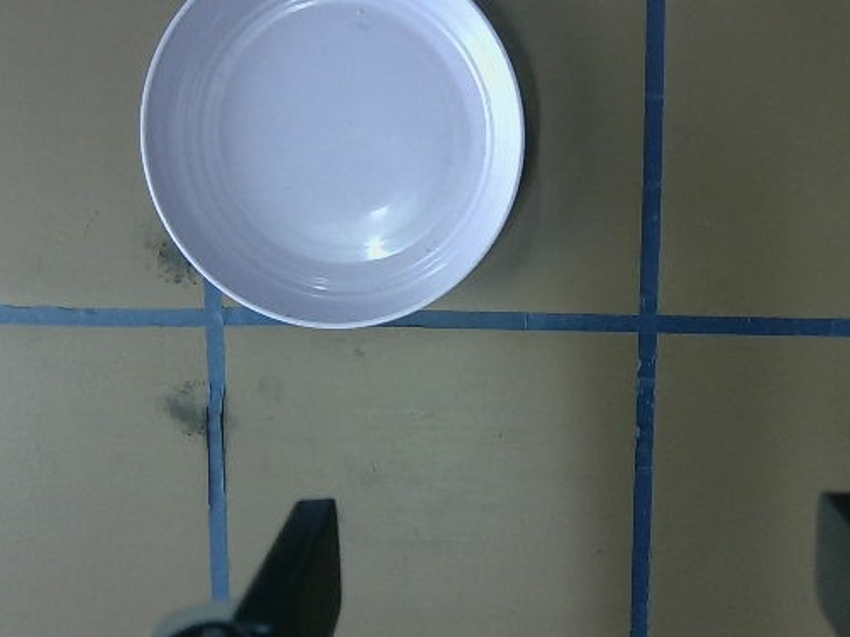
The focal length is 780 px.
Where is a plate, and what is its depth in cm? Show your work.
Position in the image: (332, 129)
Endpoints: (141, 132), (524, 132)
Size in pixels = 524 - 141 = 383 px
Actual size ~ 19.7 cm
Depth = focal length * actual size / size in pixels = 780 * 19.7 / 383 = 40.1 cm
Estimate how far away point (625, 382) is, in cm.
42.9
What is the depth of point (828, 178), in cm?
41.5
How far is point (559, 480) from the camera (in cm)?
43.6
